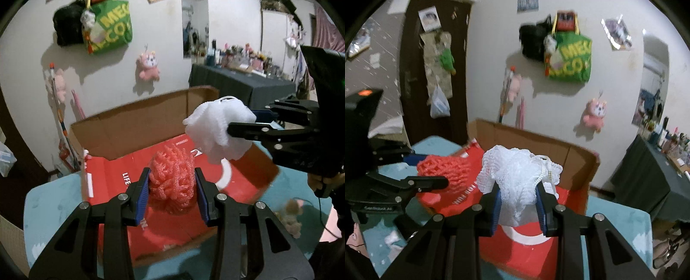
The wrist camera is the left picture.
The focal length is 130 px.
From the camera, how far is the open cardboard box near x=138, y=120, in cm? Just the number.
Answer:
30
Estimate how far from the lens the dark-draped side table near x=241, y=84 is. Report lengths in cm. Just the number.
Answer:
71
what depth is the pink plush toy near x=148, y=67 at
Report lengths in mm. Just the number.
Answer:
879
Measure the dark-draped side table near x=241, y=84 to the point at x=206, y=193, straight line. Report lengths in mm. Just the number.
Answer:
845
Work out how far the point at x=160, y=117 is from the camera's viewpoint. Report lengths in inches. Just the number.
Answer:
13
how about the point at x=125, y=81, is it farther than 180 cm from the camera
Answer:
No
